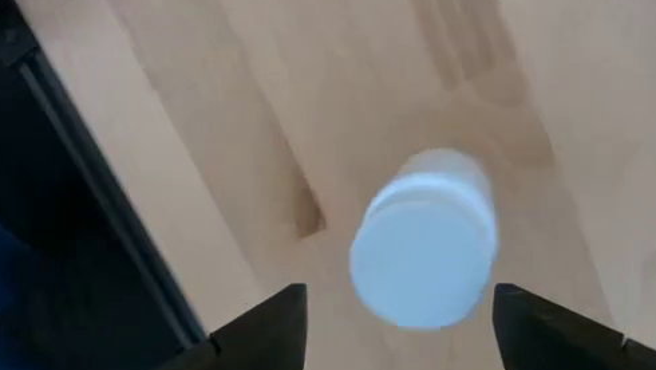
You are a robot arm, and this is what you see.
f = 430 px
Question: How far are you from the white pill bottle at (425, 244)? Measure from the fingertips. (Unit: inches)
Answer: 0.6 inches

